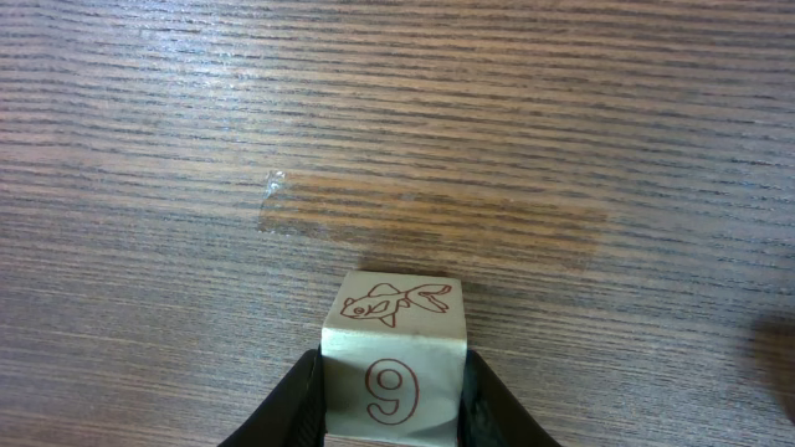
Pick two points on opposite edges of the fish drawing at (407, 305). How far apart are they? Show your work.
True size ≈ 2.4 cm
Endpoints: (344, 304), (447, 306)
Apparent size = sqrt((447 - 344)^2 + (306 - 304)^2) = 103 px
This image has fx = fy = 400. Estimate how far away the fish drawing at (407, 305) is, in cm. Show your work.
Distance from the camera = focal length * true size / apparent size = 400 * 2.4 / 103 = 9.3 cm
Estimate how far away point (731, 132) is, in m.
0.10
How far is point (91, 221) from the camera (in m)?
0.12
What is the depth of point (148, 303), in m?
0.13
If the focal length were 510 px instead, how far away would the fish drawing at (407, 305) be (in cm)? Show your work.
Distance from the camera = focal length * true size / apparent size = 510 * 2.4 / 103 = 11.9 cm
